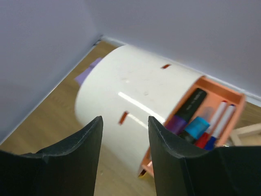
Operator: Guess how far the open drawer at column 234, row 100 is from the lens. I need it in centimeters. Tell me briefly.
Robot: Approximately 27.0cm.
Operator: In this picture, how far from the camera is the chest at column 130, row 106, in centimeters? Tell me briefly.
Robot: About 24.1cm.
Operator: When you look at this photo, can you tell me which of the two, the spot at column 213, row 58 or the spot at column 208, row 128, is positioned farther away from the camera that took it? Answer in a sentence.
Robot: The spot at column 213, row 58 lies farther out.
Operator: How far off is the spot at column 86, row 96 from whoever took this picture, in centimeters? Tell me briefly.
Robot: 28.2cm from the camera.
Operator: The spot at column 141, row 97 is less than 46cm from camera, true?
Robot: Yes
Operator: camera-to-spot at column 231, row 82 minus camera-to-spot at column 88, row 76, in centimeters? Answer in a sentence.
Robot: It's 20.5cm farther away.
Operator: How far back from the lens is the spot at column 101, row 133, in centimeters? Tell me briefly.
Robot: 13.9cm, roughly.
